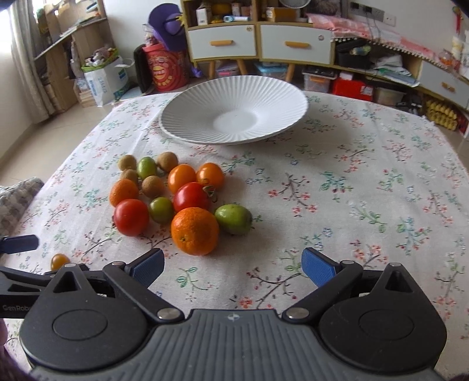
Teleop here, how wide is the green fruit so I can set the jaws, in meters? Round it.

0.04 metres

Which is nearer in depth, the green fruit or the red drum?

the green fruit

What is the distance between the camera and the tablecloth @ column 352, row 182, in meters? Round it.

0.23 metres

